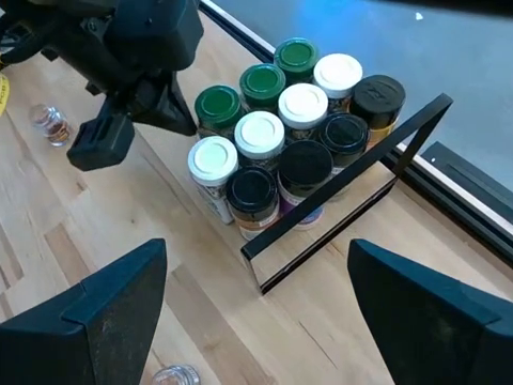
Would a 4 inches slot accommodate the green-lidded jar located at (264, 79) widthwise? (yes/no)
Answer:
yes
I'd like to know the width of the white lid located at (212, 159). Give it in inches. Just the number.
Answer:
1.7
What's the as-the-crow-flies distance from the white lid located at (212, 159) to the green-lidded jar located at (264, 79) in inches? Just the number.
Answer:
3.9
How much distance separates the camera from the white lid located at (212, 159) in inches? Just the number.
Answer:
12.0
